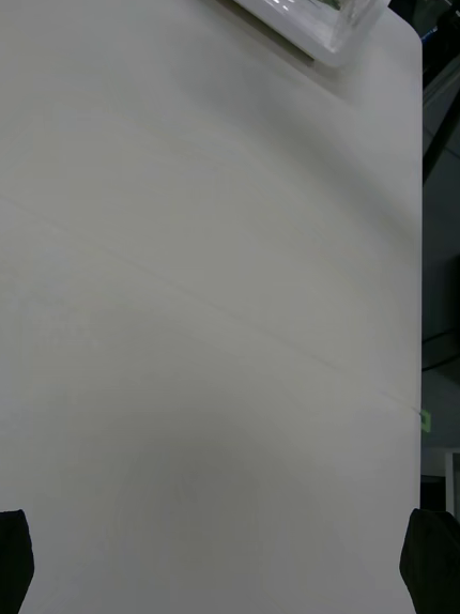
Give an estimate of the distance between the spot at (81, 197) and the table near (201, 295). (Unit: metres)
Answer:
around 0.131 meters
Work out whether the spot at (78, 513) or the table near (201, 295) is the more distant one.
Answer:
the table near (201, 295)
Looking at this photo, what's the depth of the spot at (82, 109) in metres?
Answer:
around 0.394 meters
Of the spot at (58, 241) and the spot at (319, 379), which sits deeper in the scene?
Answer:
the spot at (319, 379)
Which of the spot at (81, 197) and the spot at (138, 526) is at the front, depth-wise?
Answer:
the spot at (138, 526)
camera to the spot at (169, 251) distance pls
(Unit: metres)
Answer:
around 0.369 meters
